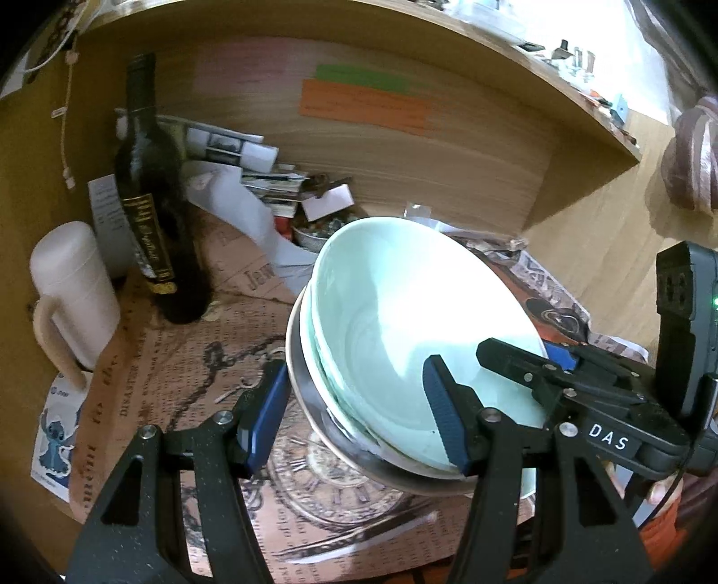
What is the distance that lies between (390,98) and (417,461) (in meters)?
0.456

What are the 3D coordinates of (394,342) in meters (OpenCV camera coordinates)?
(0.021, 0.031, 0.163)

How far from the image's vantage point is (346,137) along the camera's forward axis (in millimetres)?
394

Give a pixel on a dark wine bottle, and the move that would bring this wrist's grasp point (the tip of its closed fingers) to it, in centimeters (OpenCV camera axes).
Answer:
(148, 193), offset (-18.1, -11.8, 4.6)

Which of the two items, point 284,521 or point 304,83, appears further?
point 304,83

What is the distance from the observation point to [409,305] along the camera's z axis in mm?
180

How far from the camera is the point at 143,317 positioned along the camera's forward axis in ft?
0.839

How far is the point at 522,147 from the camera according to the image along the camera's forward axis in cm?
43.1

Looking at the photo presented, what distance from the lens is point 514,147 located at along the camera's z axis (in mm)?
431

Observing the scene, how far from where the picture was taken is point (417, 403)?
0.142m

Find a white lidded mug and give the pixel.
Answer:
(72, 288)

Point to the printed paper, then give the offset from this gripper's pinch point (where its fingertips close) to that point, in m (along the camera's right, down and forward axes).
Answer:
(180, 382), offset (-0.171, 0.054, 0.084)

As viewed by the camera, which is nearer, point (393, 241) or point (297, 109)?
point (393, 241)

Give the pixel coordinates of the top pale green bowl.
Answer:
(426, 292)

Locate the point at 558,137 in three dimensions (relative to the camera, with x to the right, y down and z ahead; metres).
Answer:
(0.431, -0.329, 0.410)

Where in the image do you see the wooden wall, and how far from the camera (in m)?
(404, 180), 0.460 m

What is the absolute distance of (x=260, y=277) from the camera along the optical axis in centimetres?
31.4

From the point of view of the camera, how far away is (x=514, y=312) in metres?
0.165

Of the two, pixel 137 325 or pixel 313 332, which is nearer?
pixel 313 332

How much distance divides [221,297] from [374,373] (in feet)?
0.794

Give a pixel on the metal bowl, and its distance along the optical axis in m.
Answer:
(314, 404), 0.100 m

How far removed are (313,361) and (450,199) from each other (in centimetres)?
48.9

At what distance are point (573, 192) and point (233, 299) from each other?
2.048 ft
